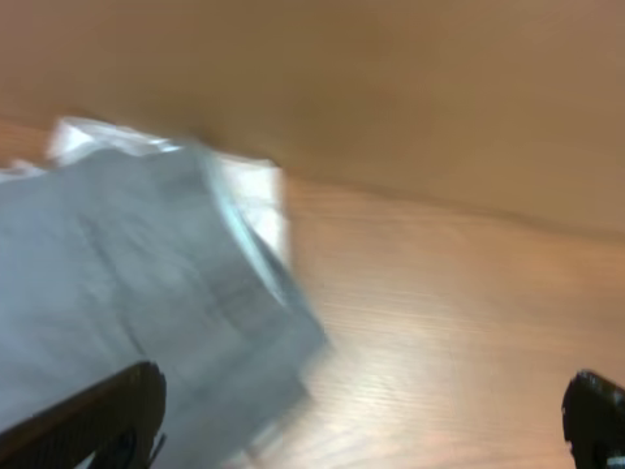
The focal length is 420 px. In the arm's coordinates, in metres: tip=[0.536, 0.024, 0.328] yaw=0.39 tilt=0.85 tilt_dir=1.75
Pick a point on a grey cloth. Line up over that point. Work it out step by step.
Grey cloth: pixel (112, 271)
Spot straight below the gripper: (286, 394)
Error right in the picture ~ -0.150 m
Error up in the picture ~ 0.092 m
Picture right, in the arm's axes = (cos(yaw), sin(yaw)) = (cos(0.39), sin(0.39)) = (0.925, 0.380)
Picture up, in the arm's axes = (-sin(yaw), cos(yaw)) = (-0.380, 0.925)
Move = error right * picture right + error up * picture up = -0.150 * (0.925, 0.380) + 0.092 * (-0.380, 0.925) = (-0.174, 0.028) m
New position = tip + move = (0.536, 0.024) + (-0.174, 0.028) = (0.362, 0.052) m
Distance to move = sqrt((-0.174)**2 + 0.028**2) = 0.176 m
Lined up already (within 0.02 m)? 0.176 >= 0.02, so no
